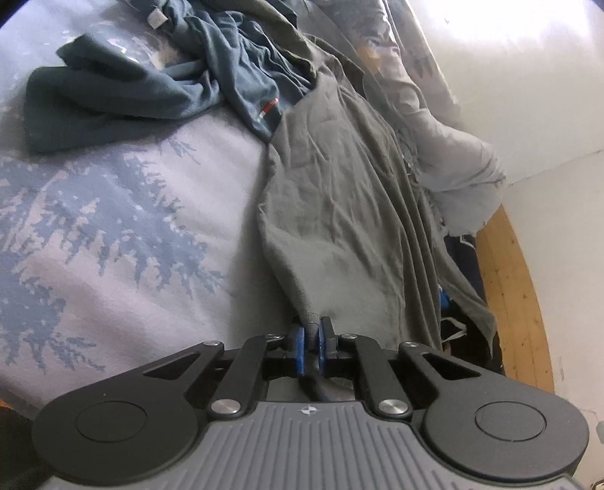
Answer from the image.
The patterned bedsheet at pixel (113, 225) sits 112 millimetres from the camera.
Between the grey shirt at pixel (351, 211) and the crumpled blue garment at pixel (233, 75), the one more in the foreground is the crumpled blue garment.
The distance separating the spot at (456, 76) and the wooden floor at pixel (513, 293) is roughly 1111 millimetres.
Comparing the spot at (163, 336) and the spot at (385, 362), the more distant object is the spot at (163, 336).
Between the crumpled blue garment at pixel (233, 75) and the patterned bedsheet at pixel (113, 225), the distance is 140 millimetres.
